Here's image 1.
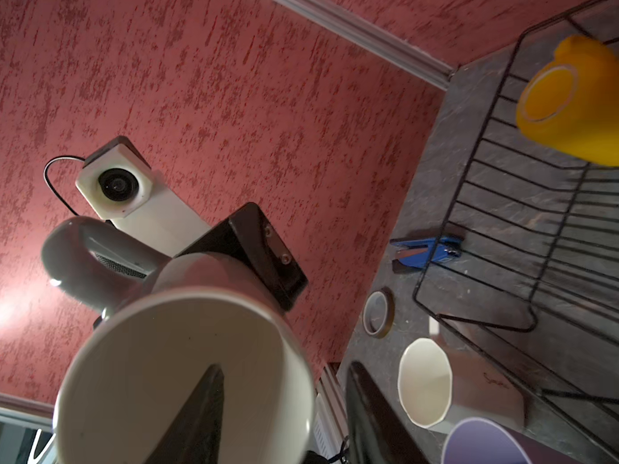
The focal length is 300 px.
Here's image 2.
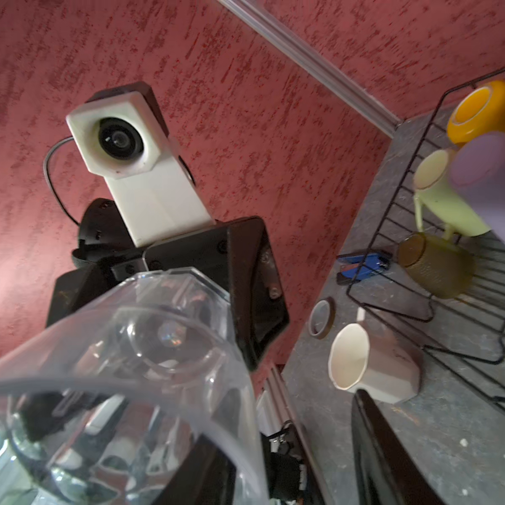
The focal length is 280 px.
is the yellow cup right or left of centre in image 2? right
